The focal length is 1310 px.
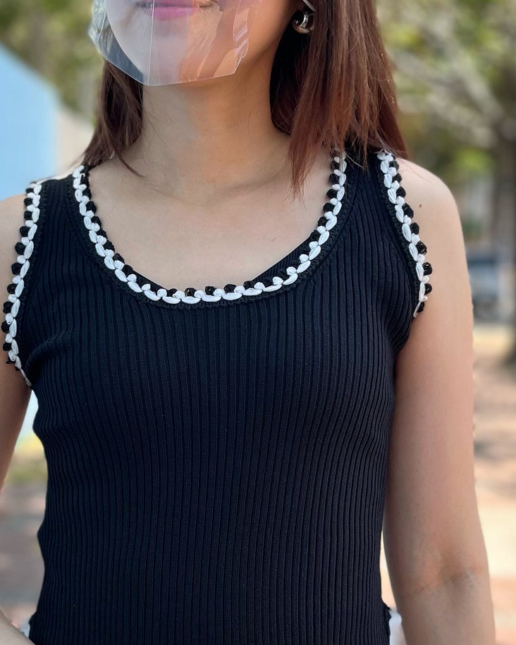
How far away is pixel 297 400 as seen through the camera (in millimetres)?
1227

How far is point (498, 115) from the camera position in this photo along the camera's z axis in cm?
1731

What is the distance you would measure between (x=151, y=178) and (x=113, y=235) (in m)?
0.10

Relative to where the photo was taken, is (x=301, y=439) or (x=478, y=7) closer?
(x=301, y=439)

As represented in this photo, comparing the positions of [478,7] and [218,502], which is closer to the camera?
[218,502]

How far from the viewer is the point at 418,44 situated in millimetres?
18261

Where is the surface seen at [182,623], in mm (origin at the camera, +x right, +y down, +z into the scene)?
(-71, 283, 1218)

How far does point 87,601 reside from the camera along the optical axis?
1254mm

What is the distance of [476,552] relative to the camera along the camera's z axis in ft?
4.53

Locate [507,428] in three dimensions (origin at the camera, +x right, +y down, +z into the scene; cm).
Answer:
(234, 100, 1237)

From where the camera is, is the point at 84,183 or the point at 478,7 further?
the point at 478,7

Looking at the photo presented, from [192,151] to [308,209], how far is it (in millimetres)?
139

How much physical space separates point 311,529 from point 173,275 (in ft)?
0.92

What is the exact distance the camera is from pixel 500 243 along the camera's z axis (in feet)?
151

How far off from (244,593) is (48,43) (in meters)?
26.1

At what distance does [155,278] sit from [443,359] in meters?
0.30

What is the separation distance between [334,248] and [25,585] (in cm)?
524

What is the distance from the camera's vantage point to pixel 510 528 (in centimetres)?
797

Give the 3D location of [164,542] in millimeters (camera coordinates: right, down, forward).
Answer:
(-88, 207, 1225)

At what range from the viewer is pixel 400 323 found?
1300mm

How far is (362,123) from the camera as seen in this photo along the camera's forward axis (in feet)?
4.57
